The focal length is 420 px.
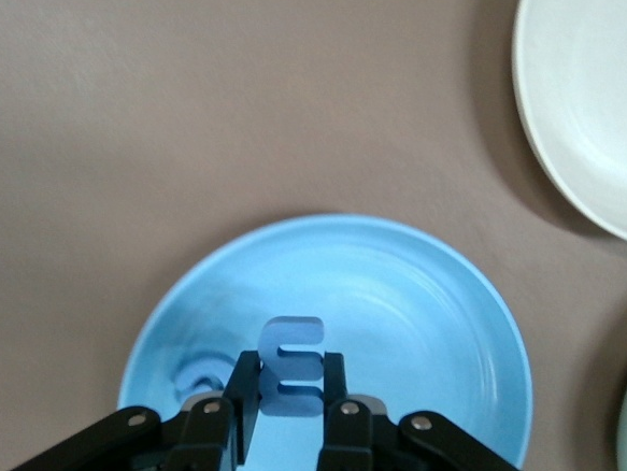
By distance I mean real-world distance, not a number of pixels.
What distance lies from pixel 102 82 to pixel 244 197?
84 millimetres

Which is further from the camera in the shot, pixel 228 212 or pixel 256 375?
pixel 228 212

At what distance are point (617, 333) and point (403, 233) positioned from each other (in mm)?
157

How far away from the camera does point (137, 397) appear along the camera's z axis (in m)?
0.19

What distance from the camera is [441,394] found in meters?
0.22

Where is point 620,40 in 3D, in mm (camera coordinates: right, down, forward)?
(162, -103, 216)

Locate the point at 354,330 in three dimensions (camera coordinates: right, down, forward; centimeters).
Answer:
(2.1, 4.9, 21.5)

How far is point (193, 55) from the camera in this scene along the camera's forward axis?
197 millimetres

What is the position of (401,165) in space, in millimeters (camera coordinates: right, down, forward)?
(45, -36, 214)

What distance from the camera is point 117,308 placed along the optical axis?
0.671ft

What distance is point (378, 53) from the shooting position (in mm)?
207

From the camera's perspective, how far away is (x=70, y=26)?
0.19m

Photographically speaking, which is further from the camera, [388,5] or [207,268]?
[388,5]

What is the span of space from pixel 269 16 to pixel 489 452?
19.7cm

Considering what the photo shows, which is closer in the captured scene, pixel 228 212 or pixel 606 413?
pixel 228 212

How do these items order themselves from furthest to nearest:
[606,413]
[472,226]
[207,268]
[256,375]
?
1. [606,413]
2. [472,226]
3. [207,268]
4. [256,375]

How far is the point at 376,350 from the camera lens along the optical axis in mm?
218

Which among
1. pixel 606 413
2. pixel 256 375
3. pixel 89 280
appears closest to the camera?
pixel 256 375

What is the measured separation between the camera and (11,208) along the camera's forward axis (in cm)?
19.4

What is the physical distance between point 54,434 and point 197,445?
16.0cm

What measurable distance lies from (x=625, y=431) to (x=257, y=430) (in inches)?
7.84

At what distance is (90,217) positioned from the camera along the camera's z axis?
0.20 m
